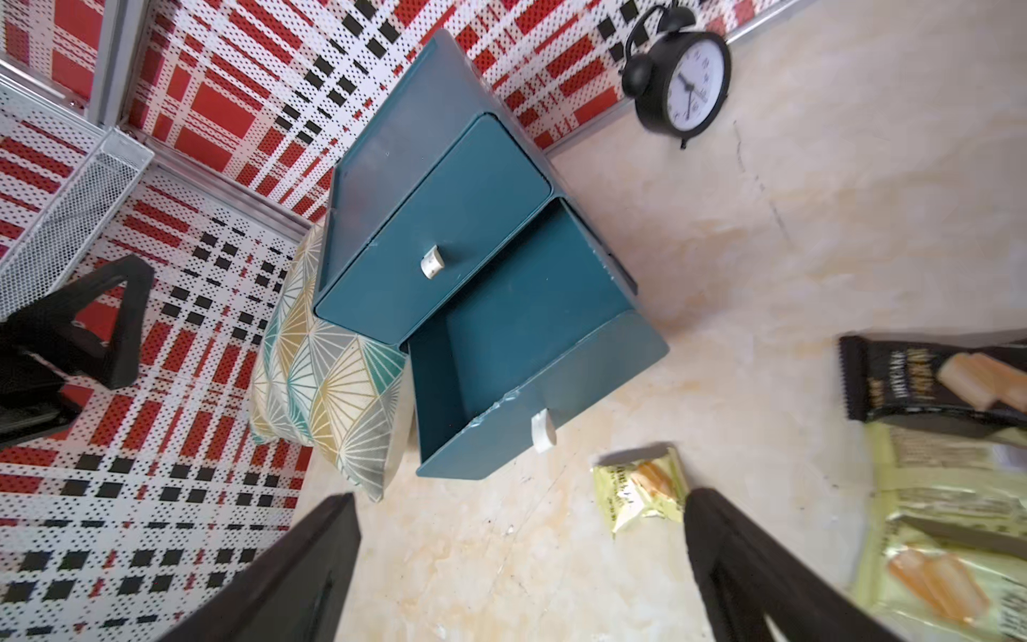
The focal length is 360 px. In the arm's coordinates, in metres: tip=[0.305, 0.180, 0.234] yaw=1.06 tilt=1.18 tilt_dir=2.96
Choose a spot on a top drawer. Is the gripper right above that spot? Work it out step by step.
Top drawer: at (483, 192)
Going straight down, the gripper lands at: (727, 557)
Gap right in the image ≈ -0.051 m
Gap up in the image ≈ 0.191 m
Image right, in the arm's axes = (cos(yaw), sin(yaw)) = (cos(1.06), sin(1.06)) = (0.489, 0.872)
Image up, in the arm's axes = (-sin(yaw), cos(yaw)) = (-0.872, 0.489)
Move = gap right * image right + gap up * image up = -0.051 * (0.489, 0.872) + 0.191 * (-0.872, 0.489) = (-0.191, 0.049) m
Goal = tip + move = (0.305, 0.180) + (-0.191, 0.049) = (0.114, 0.229) m
Length of the move = sqrt((-0.191)^2 + 0.049^2) = 0.197 m
Lined up (within 0.02 m)? 0.197 >= 0.02, so no
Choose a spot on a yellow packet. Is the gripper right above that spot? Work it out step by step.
Yellow packet: at (640, 489)
Going straight down, the gripper lands at: (727, 557)
Gap right in the image ≈ -0.042 m
Gap up in the image ≈ 0.040 m
Image right, in the arm's axes = (cos(yaw), sin(yaw)) = (cos(1.06), sin(1.06)) = (0.489, 0.872)
Image up, in the arm's axes = (-sin(yaw), cos(yaw)) = (-0.872, 0.489)
Move = gap right * image right + gap up * image up = -0.042 * (0.489, 0.872) + 0.040 * (-0.872, 0.489) = (-0.055, -0.017) m
Goal = tip + move = (0.305, 0.180) + (-0.055, -0.017) = (0.250, 0.163) m
Length of the move = sqrt((-0.055)^2 + (-0.017)^2) = 0.058 m
Lined up (within 0.02 m)? 0.058 >= 0.02, so no
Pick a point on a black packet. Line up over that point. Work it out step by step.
Black packet: at (889, 371)
Going straight down, the gripper lands at: (727, 557)
Gap right in the image ≈ 0.119 m
Gap up in the image ≈ 0.085 m
Image right, in the arm's axes = (cos(yaw), sin(yaw)) = (cos(1.06), sin(1.06)) = (0.489, 0.872)
Image up, in the arm's axes = (-sin(yaw), cos(yaw)) = (-0.872, 0.489)
Move = gap right * image right + gap up * image up = 0.119 * (0.489, 0.872) + 0.085 * (-0.872, 0.489) = (-0.016, 0.145) m
Goal = tip + move = (0.305, 0.180) + (-0.016, 0.145) = (0.289, 0.325) m
Length of the move = sqrt((-0.016)^2 + 0.145^2) = 0.146 m
Lined up before moving (within 0.02 m)? 0.146 >= 0.02, so no
